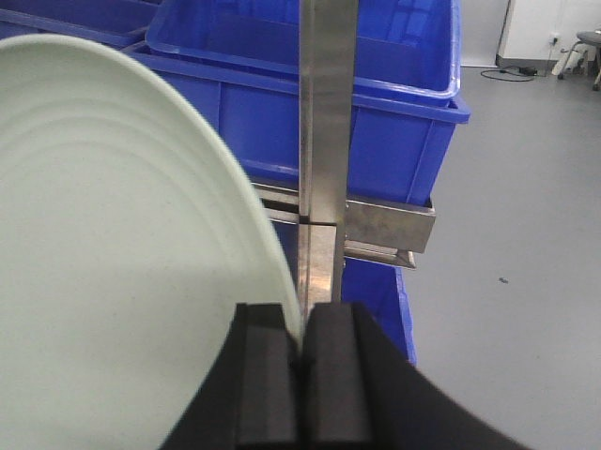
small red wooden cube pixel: not found
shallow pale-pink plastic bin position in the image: not in the image
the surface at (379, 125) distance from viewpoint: 0.615 m
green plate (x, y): (113, 253)
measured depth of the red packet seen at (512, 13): red packet not found
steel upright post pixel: (328, 151)
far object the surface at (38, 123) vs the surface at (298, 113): the surface at (298, 113)
